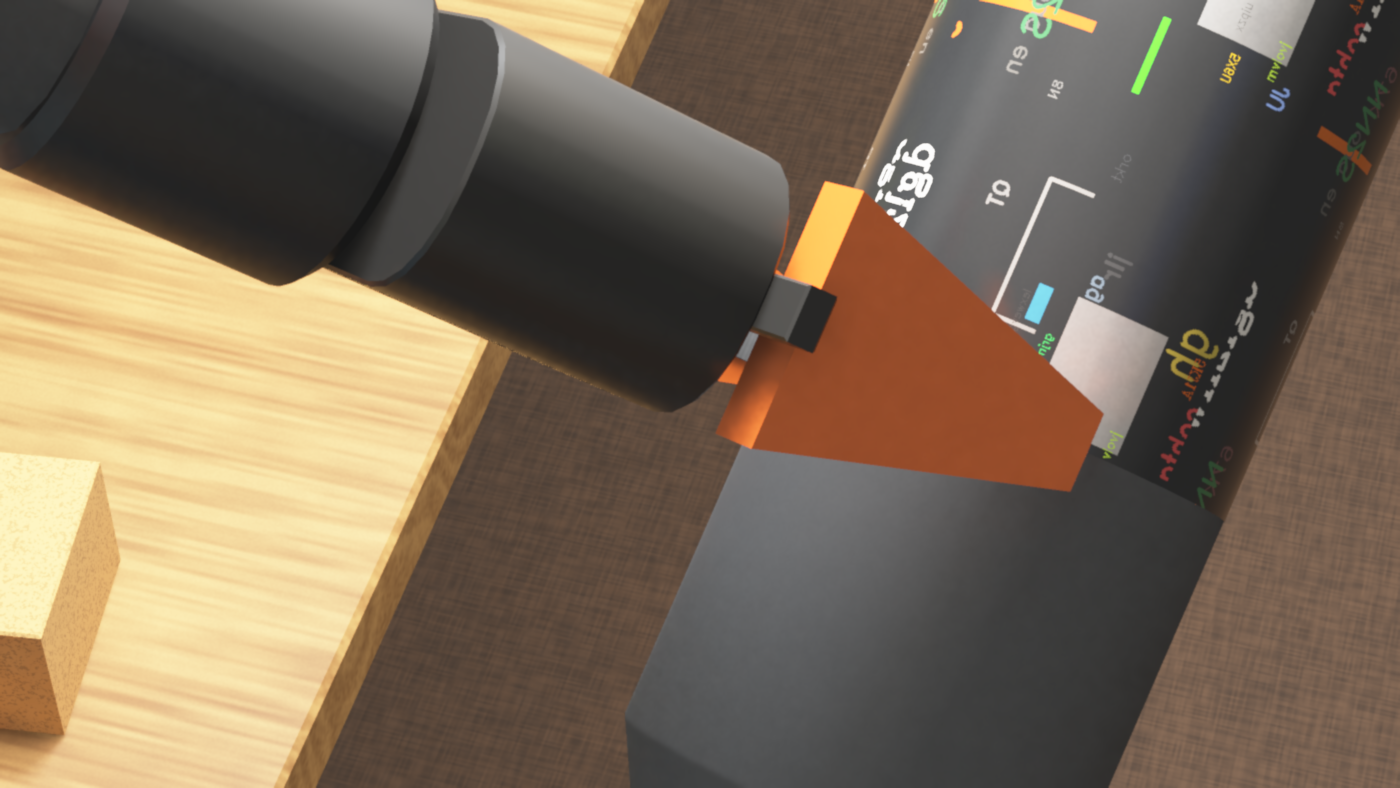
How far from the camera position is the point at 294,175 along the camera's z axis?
0.526m

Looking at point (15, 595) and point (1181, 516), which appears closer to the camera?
point (1181, 516)

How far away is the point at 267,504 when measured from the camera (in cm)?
96.9

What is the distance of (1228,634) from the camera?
76.25 inches

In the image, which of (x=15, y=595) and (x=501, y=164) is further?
(x=15, y=595)

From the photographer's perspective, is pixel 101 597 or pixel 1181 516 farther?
pixel 101 597

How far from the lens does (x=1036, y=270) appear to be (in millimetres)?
578

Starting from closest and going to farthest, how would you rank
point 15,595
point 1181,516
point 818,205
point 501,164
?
point 501,164 < point 818,205 < point 1181,516 < point 15,595

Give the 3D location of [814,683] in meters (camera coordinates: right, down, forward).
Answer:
(0.020, 0.051, 0.579)

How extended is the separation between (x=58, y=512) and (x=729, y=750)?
1.225 feet

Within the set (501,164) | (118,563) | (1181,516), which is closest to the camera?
(501,164)

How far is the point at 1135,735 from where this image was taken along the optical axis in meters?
1.888

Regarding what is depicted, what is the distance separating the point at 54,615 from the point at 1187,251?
41.4 cm

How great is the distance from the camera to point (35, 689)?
2.947 ft

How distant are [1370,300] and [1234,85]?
157.3cm

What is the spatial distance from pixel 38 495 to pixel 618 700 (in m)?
1.013

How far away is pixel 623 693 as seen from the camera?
6.266ft

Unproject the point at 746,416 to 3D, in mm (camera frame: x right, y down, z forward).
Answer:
(8, 4, 538)

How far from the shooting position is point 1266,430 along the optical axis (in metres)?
2.043

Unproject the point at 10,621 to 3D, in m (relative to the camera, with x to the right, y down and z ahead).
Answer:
(-0.184, 0.061, 0.884)

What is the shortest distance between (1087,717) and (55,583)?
388 millimetres

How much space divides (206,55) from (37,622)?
0.399 meters

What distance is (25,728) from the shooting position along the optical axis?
913 millimetres
